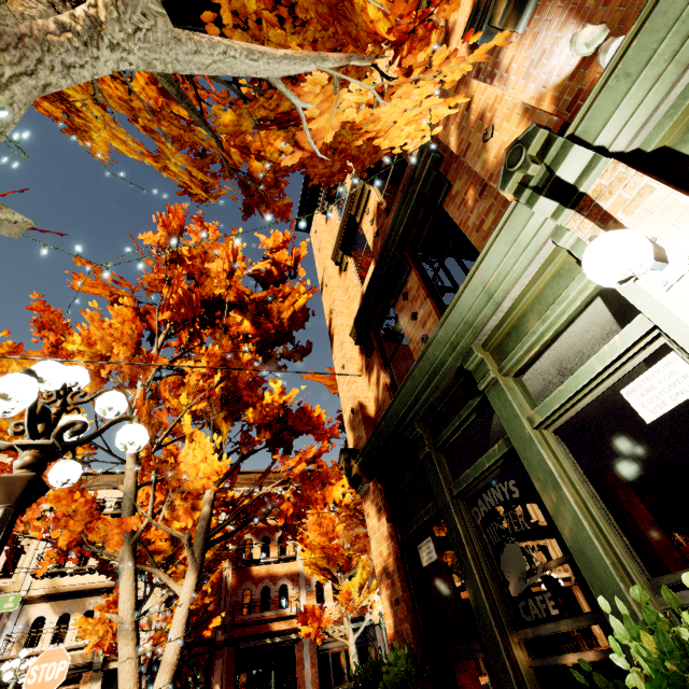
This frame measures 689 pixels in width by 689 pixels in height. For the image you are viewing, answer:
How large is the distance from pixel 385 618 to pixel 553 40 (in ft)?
23.4

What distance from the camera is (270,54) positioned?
1186 millimetres

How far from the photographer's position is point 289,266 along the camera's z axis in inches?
390

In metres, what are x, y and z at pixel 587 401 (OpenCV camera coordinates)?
(1.86, 0.43, 2.64)

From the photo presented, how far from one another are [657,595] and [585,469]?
582 cm

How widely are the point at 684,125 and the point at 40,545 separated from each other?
86.3ft

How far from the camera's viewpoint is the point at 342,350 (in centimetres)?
771

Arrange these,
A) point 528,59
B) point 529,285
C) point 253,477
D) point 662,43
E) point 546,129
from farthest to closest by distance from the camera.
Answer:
point 253,477
point 528,59
point 529,285
point 546,129
point 662,43

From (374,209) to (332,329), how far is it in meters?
3.03

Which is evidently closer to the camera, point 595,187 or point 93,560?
point 595,187

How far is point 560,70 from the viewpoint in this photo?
303 centimetres

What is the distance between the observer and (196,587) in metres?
4.95

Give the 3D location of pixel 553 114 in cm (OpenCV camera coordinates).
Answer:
(179, -197, 295)

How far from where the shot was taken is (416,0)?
1337 mm

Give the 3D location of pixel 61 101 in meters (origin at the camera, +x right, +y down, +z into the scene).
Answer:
(-2.54, -2.18, 3.10)

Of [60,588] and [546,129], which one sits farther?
[60,588]

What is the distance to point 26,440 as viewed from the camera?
2.63 metres

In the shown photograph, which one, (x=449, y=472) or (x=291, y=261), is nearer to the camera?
(x=449, y=472)

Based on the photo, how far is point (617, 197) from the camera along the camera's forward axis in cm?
236

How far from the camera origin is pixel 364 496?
6.13m

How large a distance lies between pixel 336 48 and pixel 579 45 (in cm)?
225

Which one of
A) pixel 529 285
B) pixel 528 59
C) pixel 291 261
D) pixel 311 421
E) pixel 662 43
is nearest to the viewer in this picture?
pixel 662 43

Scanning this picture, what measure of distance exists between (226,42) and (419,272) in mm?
4510
